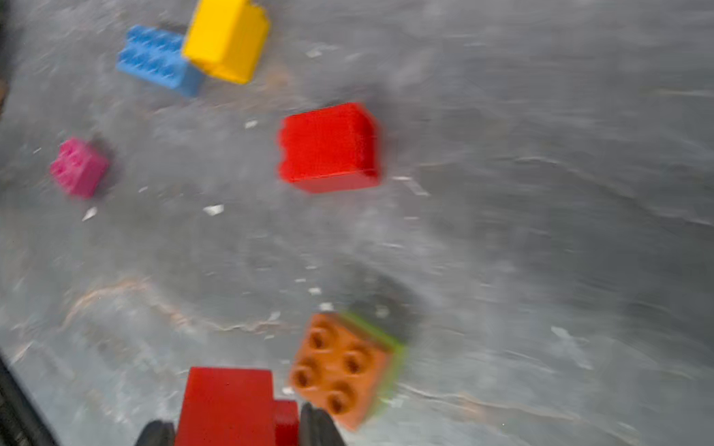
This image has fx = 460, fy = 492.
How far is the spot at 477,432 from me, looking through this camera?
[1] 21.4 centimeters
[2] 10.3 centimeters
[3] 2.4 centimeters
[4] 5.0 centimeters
1
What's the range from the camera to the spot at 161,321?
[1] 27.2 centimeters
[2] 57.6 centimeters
1
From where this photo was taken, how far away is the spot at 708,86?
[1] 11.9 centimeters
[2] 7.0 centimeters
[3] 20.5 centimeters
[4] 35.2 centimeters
3
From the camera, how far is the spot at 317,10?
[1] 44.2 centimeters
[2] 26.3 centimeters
2
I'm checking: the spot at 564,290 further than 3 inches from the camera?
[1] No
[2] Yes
2
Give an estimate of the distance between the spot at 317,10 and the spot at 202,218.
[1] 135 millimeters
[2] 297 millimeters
1
